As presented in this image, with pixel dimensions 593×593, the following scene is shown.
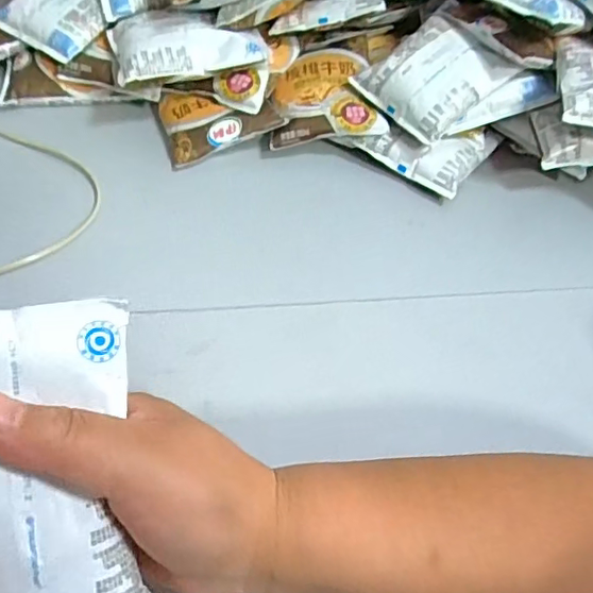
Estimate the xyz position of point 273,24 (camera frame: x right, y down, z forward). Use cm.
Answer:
(-2.0, -23.7, 52.8)

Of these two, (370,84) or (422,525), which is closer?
(422,525)

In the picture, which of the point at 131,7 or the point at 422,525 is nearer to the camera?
the point at 422,525

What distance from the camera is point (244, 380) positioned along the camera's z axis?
0.36 meters

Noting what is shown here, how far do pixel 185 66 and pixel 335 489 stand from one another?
14.94 inches

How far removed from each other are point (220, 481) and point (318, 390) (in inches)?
5.54

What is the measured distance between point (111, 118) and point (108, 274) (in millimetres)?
158

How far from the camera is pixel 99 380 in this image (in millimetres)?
223

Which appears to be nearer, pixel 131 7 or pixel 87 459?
pixel 87 459

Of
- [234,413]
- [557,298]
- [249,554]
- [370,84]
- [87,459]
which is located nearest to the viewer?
[87,459]

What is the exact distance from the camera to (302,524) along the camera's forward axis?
233 millimetres

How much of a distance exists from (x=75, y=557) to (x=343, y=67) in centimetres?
45.2

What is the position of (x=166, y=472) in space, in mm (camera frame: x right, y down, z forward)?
(-47, 64, 215)

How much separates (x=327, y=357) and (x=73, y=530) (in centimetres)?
19.5

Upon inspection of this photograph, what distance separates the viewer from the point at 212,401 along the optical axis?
0.35m

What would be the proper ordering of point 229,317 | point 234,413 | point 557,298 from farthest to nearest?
point 557,298 → point 229,317 → point 234,413

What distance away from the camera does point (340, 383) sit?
36.4 cm

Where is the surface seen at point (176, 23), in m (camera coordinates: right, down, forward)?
(-0.101, -0.230, 0.513)

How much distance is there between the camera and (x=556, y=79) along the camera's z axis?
0.48 metres

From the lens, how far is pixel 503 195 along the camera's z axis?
1.676 ft

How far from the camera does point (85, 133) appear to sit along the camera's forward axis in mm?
531

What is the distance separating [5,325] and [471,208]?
38.4cm

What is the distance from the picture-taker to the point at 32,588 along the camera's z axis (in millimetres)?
208
